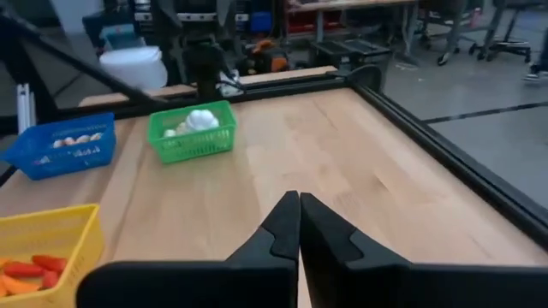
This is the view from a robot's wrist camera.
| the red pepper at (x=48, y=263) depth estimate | 31.6 cm. |
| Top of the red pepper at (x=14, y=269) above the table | 1.7 cm. |
